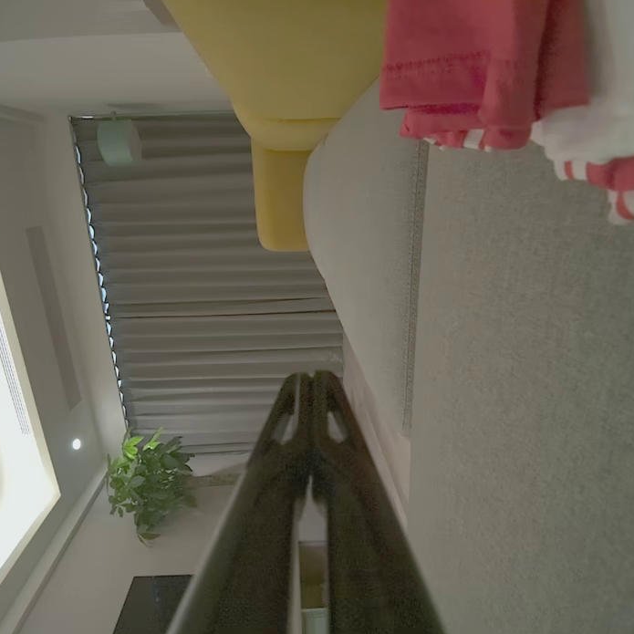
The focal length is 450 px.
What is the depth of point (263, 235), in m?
2.85
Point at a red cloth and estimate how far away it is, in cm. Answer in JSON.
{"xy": [458, 82], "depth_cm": 17.4}
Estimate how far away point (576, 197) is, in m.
0.17
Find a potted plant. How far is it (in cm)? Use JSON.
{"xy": [146, 479], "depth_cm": 329.8}
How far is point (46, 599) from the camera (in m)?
2.80
